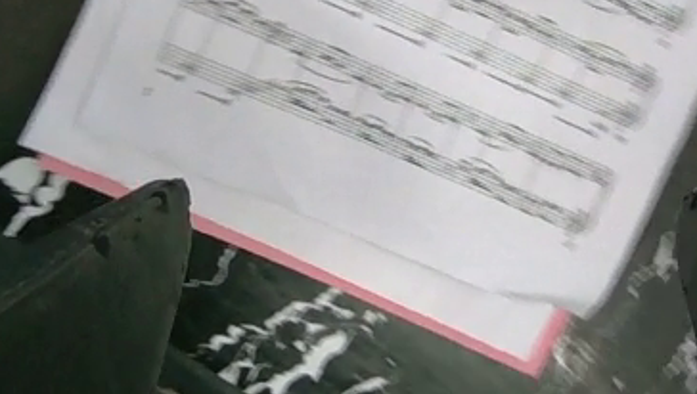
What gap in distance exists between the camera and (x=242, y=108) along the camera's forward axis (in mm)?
313

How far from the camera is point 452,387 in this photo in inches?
13.70

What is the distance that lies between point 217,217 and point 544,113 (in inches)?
5.17

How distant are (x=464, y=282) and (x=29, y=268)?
243 mm

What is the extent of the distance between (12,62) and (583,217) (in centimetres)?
22.2

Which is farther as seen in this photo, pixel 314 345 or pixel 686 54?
pixel 314 345

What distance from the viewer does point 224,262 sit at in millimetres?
332

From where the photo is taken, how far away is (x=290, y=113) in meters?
0.31

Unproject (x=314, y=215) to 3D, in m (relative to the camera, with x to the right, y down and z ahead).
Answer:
(-0.012, 0.006, 0.325)

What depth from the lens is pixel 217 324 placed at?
34.0 cm

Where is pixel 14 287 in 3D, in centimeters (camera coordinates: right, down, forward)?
(-3.8, 1.0, 10.0)

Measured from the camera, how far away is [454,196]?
32.2 centimetres

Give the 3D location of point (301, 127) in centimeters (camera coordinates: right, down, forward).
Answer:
(-1.7, -2.7, 31.5)

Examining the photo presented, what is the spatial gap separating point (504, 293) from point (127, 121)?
160 millimetres

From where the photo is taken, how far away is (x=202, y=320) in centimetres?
33.9

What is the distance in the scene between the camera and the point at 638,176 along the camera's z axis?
32.0 cm

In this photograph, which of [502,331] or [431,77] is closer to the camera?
[431,77]

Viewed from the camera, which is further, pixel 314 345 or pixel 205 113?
pixel 314 345

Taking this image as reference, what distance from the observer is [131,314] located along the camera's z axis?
0.13m

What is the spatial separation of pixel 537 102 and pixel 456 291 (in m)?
0.08
